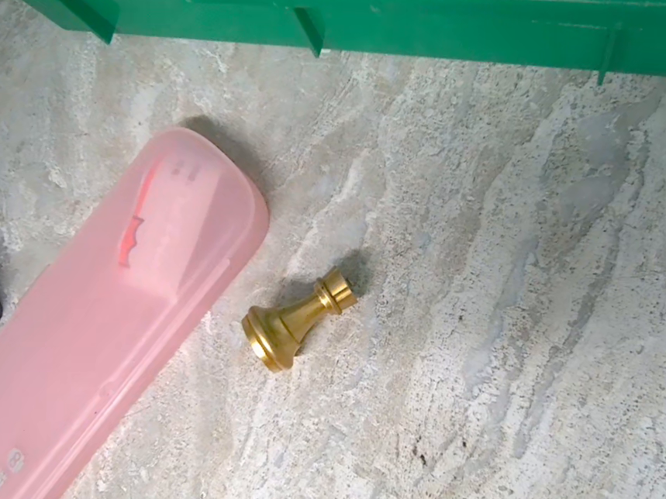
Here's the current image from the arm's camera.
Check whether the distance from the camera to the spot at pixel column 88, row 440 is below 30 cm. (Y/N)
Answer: Y
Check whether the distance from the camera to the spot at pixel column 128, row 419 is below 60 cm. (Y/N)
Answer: Y
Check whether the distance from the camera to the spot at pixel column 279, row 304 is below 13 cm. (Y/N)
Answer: N
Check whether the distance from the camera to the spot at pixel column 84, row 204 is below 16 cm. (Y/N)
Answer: N
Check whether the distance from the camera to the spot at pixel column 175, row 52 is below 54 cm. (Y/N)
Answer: Y
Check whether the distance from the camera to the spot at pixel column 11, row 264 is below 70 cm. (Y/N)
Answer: Y
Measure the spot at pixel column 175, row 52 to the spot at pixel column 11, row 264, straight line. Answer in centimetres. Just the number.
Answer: 14
